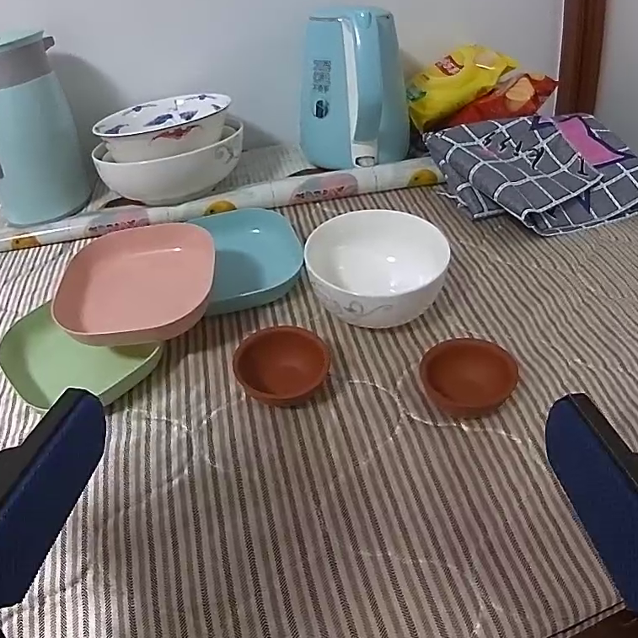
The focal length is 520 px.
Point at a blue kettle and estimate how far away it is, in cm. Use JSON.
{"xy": [355, 93], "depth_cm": 59.6}
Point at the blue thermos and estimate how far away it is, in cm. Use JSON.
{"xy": [34, 131], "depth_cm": 54.6}
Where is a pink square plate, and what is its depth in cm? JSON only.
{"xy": [136, 292], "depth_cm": 43.9}
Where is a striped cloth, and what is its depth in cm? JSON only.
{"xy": [317, 515], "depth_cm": 29.8}
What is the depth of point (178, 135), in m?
0.555
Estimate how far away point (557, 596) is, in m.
0.235
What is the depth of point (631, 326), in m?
0.415
